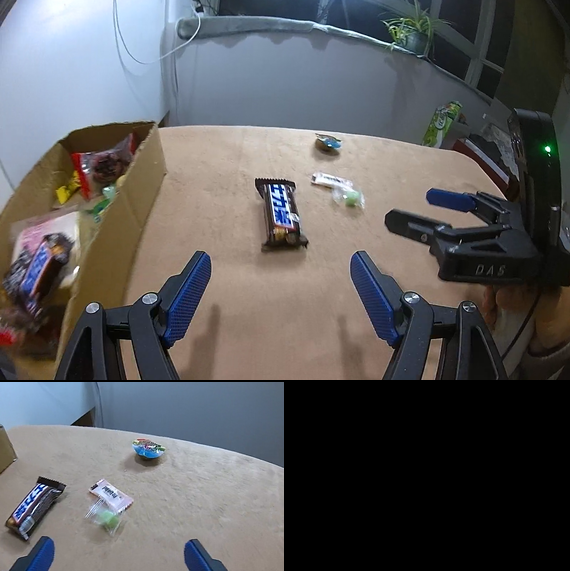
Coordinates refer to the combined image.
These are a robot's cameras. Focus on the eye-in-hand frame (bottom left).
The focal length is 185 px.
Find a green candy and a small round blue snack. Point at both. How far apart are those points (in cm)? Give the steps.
Green candy: at (106, 521), depth ≈ 17.1 cm
Small round blue snack: at (149, 449), depth ≈ 21.9 cm
Offset across the image ≈ 9.2 cm
Depth offset = 21.9 - 17.1 = 4.8 cm
Total distance = sqrt(offset across the image^2 + depth offset^2) = sqrt(9.2^2 + 4.8^2) = 10.4 cm
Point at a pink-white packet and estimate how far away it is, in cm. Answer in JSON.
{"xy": [112, 492], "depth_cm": 19.6}
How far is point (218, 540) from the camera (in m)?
0.144
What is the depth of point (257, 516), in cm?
15.2
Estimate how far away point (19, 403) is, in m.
0.429
